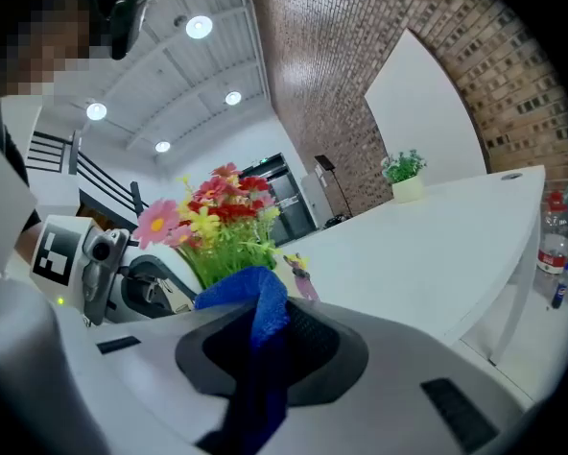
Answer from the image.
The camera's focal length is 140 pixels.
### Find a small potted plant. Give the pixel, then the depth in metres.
(405, 174), 0.42 metres

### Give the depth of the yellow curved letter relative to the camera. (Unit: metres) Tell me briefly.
This photo doesn't show any yellow curved letter.

